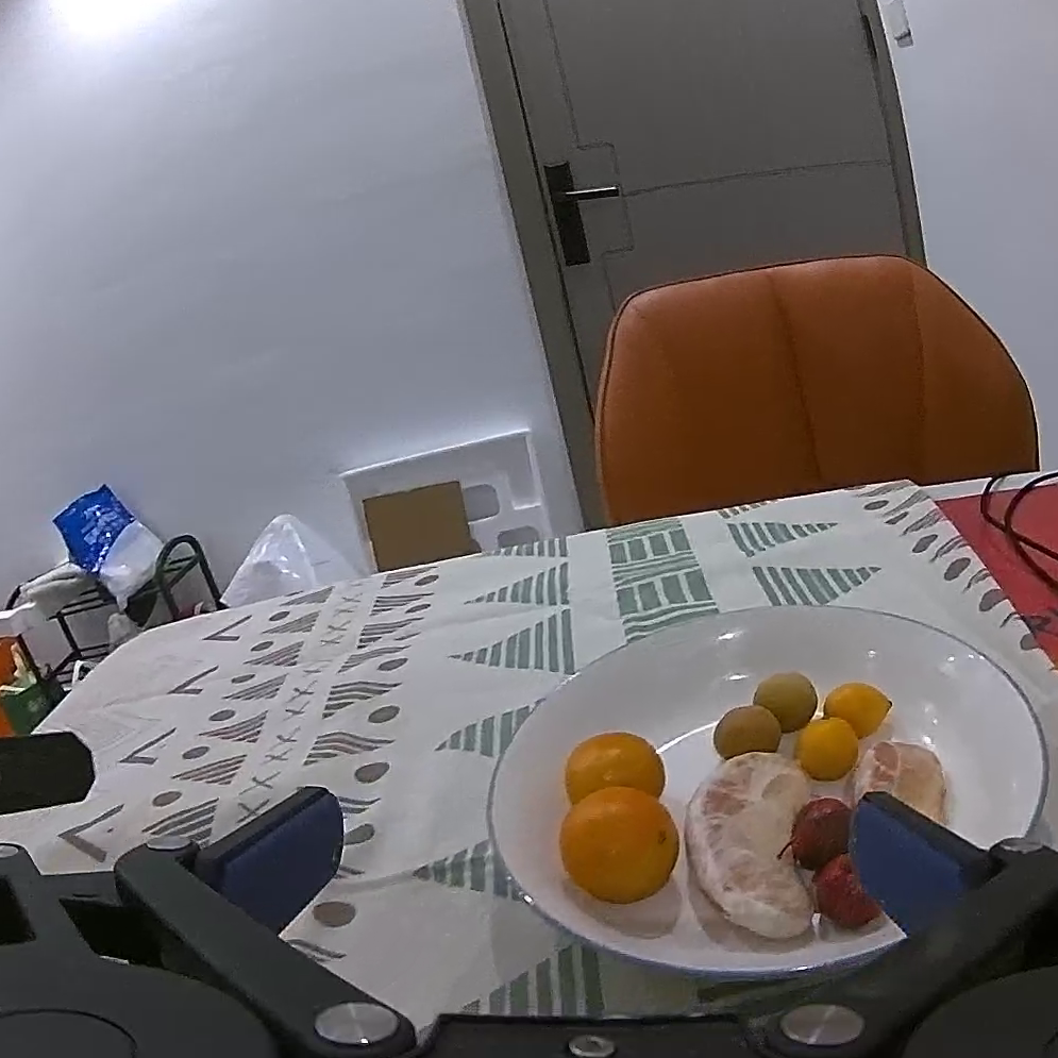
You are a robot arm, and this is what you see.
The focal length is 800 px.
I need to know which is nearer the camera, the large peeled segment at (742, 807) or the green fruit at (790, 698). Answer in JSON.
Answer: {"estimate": "large peeled segment"}
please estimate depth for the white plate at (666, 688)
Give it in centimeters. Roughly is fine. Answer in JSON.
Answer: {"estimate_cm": 35}
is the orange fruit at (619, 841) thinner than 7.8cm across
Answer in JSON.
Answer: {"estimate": true}
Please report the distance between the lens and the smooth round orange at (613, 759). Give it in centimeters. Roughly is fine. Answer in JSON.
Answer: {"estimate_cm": 29}
